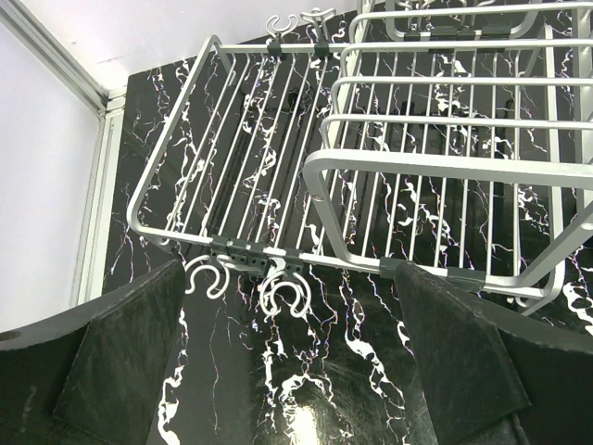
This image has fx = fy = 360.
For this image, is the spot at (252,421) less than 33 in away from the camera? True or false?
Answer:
True.
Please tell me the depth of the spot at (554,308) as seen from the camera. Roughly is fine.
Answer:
35 cm.
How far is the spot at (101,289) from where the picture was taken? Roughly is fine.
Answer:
48 cm.
